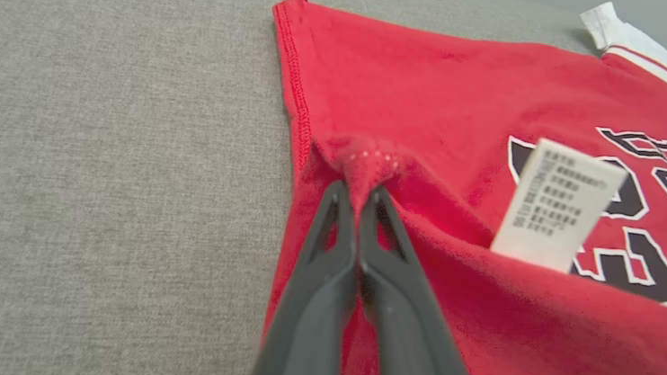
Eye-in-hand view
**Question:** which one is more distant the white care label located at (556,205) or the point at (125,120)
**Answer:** the point at (125,120)

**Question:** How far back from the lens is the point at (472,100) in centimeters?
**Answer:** around 26.0cm

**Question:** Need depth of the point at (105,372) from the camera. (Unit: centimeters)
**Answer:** around 14.9cm

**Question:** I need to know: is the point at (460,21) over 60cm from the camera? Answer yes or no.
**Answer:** no

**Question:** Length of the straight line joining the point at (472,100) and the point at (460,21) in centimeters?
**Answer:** around 10.0cm

